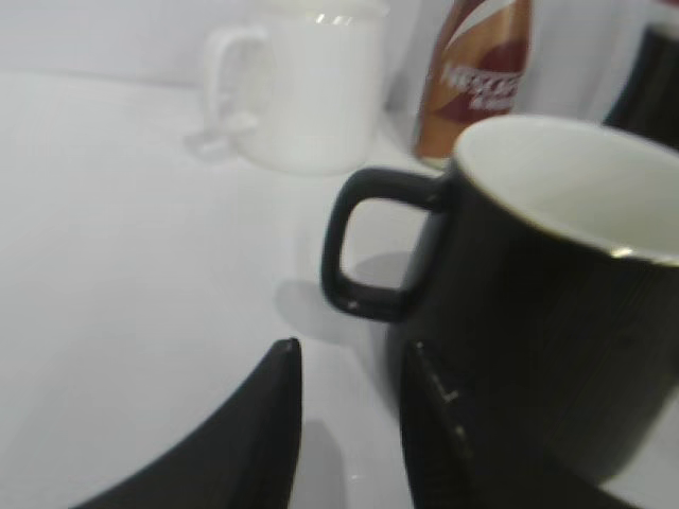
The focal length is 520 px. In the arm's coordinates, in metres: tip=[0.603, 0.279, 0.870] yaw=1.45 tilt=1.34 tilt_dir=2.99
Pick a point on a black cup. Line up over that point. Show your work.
Black cup: at (538, 291)
Where the gripper would land: (324, 500)
Gap right in the picture: about 0.040 m
Gap up in the picture: about 0.013 m
Picture right, in the arm's axes = (cos(yaw), sin(yaw)) = (cos(1.45), sin(1.45)) = (0.121, 0.993)
Picture up, in the arm's axes = (-sin(yaw), cos(yaw)) = (-0.993, 0.121)
Move = gap right * picture right + gap up * picture up = 0.040 * (0.121, 0.993) + 0.013 * (-0.993, 0.121) = (-0.008, 0.041) m
Goal = tip + move = (0.603, 0.279) + (-0.008, 0.041) = (0.595, 0.320) m
Length of the move = sqrt((-0.008)^2 + 0.041^2) = 0.042 m
Lined up before moving (within 0.02 m)? 0.042 >= 0.02, so no
